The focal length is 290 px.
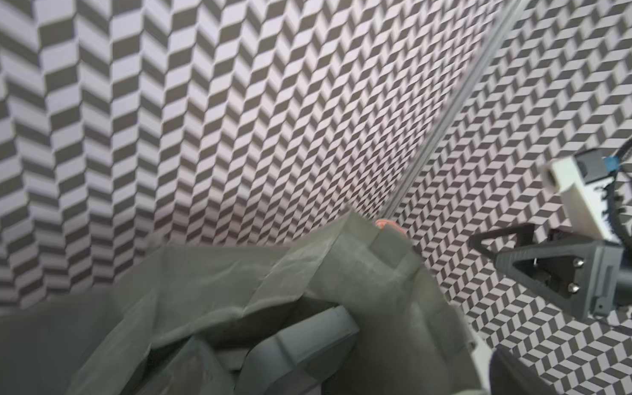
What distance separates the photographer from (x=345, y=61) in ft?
1.473

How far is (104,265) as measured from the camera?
43.9 cm

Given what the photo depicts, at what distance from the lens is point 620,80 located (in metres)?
0.514

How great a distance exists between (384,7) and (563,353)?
0.797 metres

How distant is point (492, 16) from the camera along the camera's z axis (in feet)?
1.944

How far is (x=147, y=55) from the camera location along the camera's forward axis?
29.8 centimetres

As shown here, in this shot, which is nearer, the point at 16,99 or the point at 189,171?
the point at 16,99

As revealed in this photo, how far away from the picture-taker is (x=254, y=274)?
327 millimetres

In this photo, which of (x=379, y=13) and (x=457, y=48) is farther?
(x=457, y=48)

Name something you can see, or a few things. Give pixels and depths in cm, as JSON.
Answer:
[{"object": "bag", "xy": [344, 273], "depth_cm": 34.7}]

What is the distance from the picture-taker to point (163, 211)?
43.7 centimetres

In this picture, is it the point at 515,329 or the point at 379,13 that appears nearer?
the point at 379,13

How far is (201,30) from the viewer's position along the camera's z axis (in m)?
0.310

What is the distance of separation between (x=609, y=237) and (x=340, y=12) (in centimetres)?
37.9

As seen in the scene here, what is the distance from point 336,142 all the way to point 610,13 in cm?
55.8

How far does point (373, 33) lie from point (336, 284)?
0.360 meters

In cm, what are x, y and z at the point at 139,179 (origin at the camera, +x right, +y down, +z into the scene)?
(-23.2, -2.3, 38.3)

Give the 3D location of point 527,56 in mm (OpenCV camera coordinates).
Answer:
(467, -294, 609)
